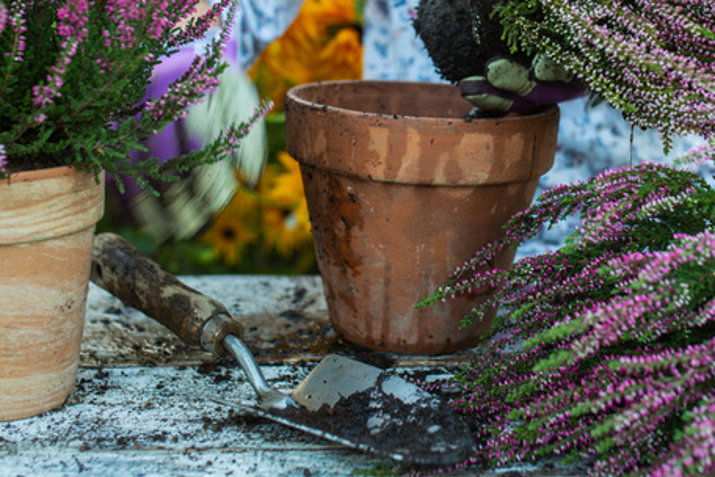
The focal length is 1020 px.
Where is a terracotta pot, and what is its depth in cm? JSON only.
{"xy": [408, 201], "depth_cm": 59.4}
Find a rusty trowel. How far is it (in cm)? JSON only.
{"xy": [317, 397], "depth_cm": 52.9}
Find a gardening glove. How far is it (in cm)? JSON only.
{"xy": [193, 135], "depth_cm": 60.8}
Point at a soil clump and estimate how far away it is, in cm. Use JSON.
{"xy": [469, 3], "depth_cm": 58.8}
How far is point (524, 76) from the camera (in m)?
0.587
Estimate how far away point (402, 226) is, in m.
0.599
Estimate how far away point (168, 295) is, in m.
0.590
